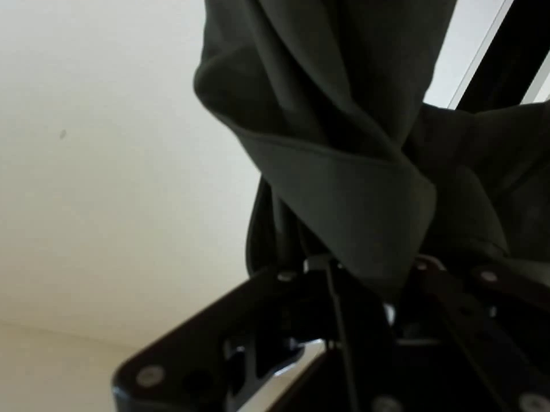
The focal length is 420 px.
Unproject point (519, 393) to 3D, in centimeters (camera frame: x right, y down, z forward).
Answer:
(4.1, 3.2, 7.0)

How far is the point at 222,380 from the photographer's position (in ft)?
0.28

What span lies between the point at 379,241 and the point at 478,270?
1.20 inches

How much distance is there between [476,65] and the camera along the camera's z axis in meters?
1.70

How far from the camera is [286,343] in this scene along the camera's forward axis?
12.3 cm

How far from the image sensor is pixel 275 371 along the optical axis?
117mm

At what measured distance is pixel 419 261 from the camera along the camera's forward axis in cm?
12.8

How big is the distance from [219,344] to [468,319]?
5.6 centimetres

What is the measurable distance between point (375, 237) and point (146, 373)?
7.0 centimetres

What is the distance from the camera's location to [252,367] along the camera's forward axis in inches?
4.24

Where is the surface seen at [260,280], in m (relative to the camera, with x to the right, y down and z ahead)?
(-0.004, 0.021, 0.117)

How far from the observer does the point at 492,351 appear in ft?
0.27

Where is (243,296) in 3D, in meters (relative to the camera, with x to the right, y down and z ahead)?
(-0.008, 0.024, 0.111)

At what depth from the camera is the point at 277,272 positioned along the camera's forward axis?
120mm

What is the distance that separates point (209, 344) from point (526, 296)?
3.23 inches

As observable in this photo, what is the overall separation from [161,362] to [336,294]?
44 millimetres

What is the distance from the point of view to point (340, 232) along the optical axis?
4.81 inches

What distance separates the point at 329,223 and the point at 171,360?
2.28 inches
